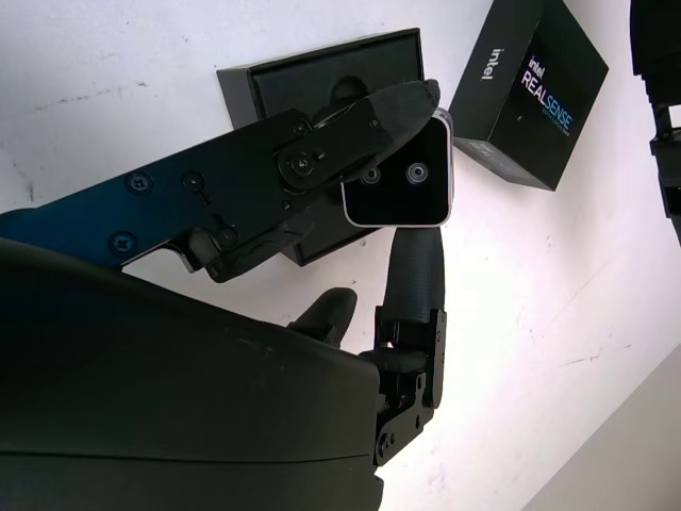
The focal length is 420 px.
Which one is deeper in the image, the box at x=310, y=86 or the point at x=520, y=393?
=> The point at x=520, y=393.
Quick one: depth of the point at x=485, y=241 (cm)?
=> 33.9 centimetres.
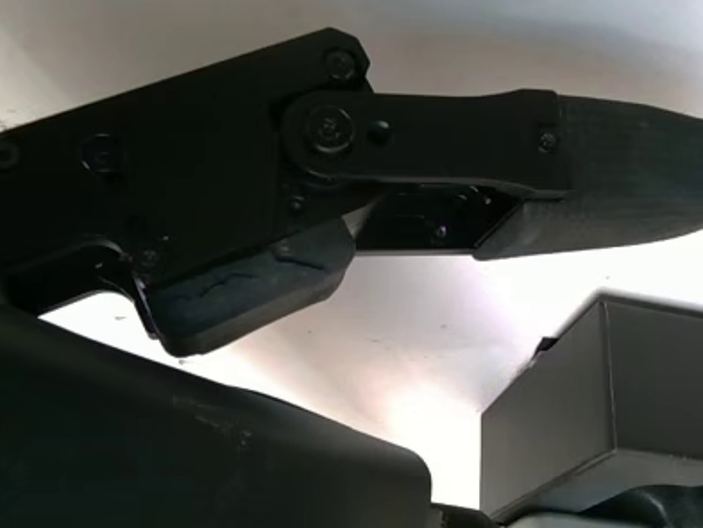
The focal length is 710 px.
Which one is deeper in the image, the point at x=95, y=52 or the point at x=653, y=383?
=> The point at x=653, y=383.
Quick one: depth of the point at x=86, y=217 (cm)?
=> 7.5 centimetres.
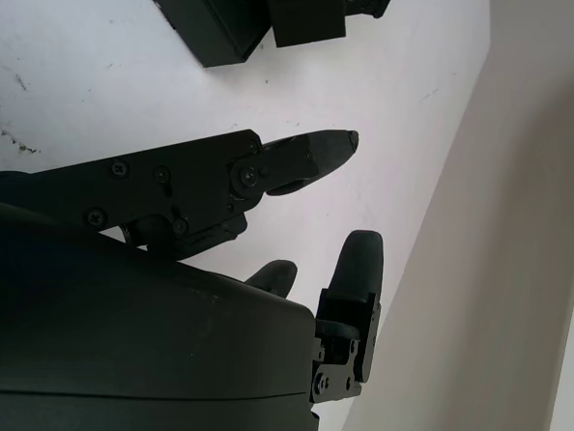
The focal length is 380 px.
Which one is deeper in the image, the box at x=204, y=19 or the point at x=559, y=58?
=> The point at x=559, y=58.
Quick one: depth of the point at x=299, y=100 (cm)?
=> 34.6 centimetres.
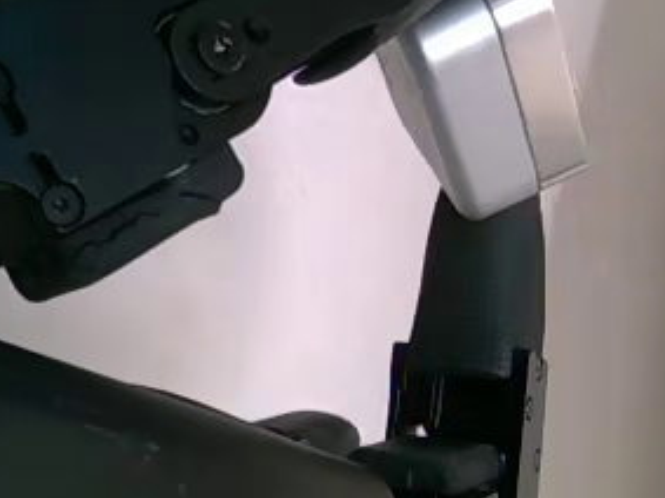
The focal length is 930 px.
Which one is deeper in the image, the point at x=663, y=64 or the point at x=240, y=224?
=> The point at x=663, y=64.
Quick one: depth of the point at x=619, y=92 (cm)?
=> 128.7 centimetres.
